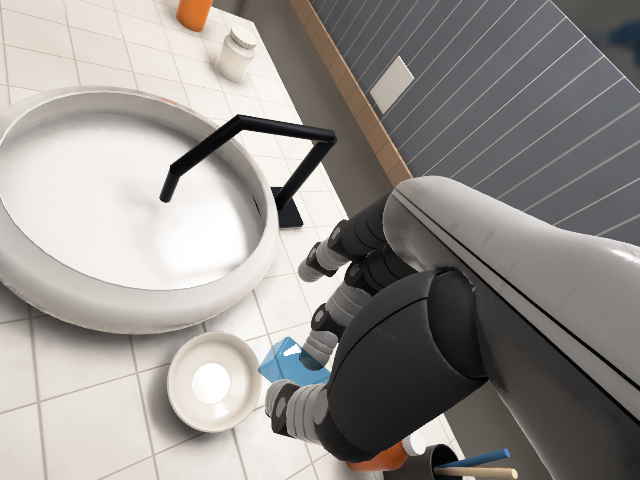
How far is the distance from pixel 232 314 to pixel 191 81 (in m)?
0.57

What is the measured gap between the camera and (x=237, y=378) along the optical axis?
50.6 cm

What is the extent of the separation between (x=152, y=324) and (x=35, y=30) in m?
0.62

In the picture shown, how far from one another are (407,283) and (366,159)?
124.1 cm

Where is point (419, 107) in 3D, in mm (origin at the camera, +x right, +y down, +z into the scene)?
(289, -384, 1004)

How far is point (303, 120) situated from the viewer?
1564mm

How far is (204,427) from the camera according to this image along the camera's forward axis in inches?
17.02

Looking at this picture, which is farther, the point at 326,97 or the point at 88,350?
the point at 326,97

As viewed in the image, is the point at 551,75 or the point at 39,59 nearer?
the point at 39,59

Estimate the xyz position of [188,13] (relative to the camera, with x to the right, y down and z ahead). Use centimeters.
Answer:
(-33.2, -57.2, 87.3)

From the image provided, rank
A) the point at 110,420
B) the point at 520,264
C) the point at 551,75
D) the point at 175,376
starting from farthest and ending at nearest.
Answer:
the point at 551,75, the point at 175,376, the point at 110,420, the point at 520,264

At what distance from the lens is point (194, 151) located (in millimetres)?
491

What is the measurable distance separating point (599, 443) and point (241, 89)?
0.97m

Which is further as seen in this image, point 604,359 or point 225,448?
point 225,448

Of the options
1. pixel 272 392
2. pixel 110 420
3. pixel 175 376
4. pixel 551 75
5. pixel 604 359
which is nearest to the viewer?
pixel 604 359

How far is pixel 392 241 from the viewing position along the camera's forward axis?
152 millimetres

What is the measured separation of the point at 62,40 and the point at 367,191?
95.4cm

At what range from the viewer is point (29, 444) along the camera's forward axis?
366 mm

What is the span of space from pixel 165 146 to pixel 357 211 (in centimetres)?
83.1

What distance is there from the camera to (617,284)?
0.07 metres

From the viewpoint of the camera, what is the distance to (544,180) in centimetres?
78.0

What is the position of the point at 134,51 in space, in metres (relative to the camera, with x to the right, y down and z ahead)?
(-0.405, -0.412, 0.756)

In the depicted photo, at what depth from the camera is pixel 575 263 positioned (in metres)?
0.08
